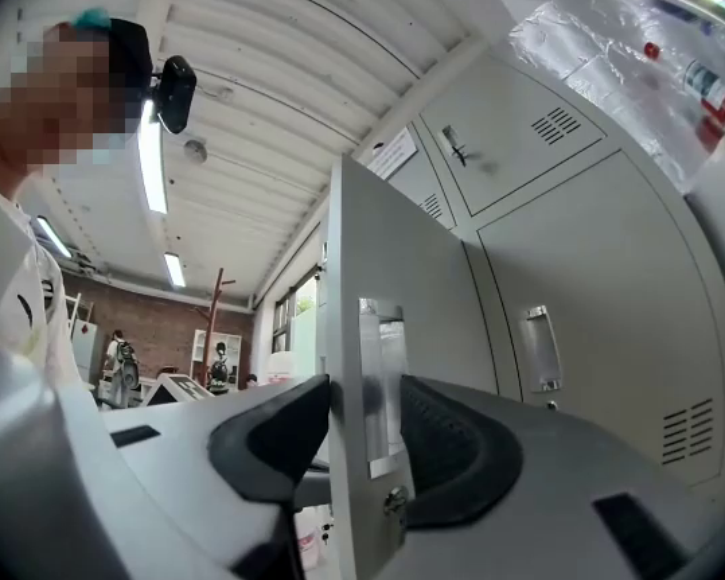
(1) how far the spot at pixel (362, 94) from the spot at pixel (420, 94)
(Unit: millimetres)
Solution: 441 millimetres.
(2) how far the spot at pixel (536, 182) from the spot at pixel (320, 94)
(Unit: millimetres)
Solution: 1648 millimetres.
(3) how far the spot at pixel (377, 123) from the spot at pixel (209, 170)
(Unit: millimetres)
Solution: 1656 millimetres.
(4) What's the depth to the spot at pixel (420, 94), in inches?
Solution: 39.1 inches.
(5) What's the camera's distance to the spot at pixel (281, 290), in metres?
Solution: 3.609 metres.
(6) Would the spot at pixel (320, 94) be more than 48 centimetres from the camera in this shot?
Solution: Yes.
